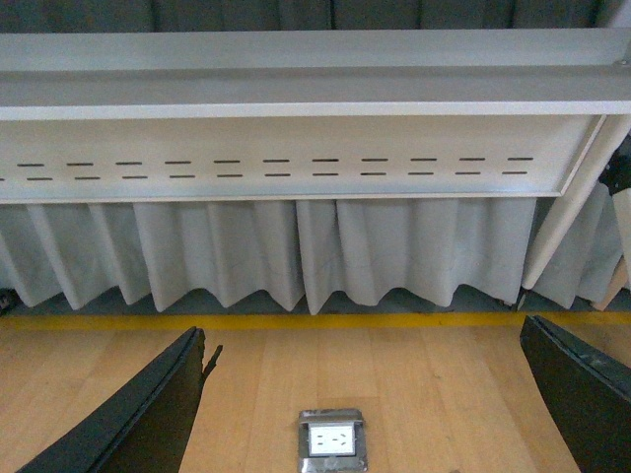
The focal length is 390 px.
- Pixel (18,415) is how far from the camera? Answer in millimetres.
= 751
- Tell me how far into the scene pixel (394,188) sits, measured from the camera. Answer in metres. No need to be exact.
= 0.77
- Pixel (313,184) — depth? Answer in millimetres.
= 749
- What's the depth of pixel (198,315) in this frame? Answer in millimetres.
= 965
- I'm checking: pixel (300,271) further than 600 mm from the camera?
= Yes
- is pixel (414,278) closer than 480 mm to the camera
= No
